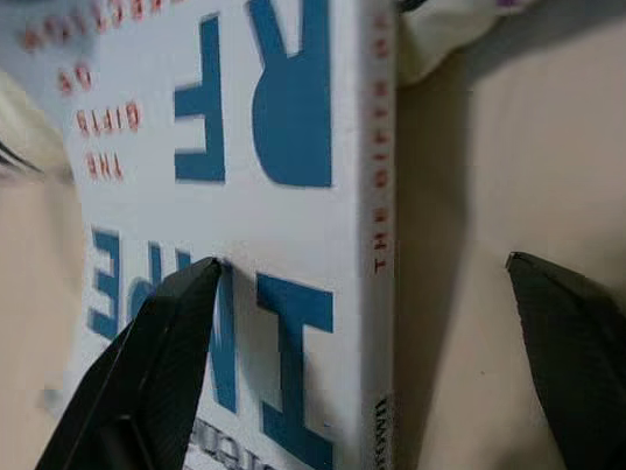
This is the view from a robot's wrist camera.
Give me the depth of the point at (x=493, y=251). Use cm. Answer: Roughly 10.2cm.
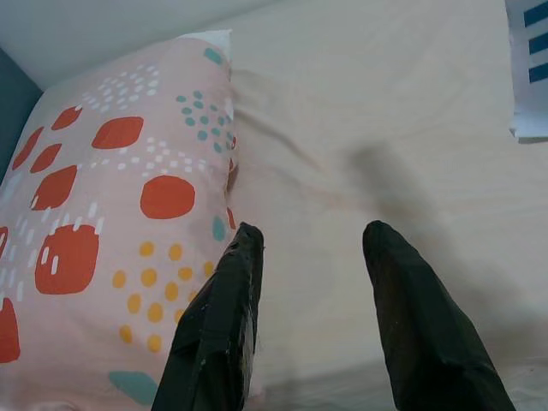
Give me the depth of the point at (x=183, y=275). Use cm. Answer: Roughly 32.2cm.
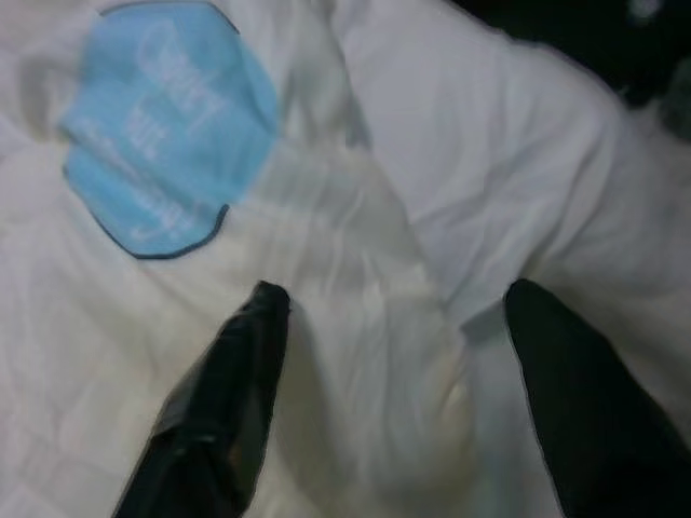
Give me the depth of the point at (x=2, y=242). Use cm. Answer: Roughly 15.6cm.
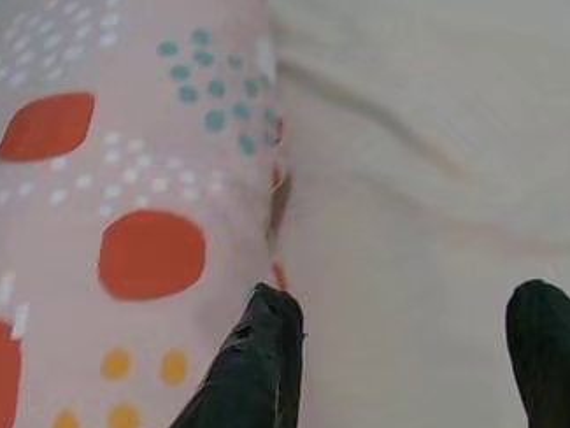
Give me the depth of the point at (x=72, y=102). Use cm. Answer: Roughly 43.7cm.
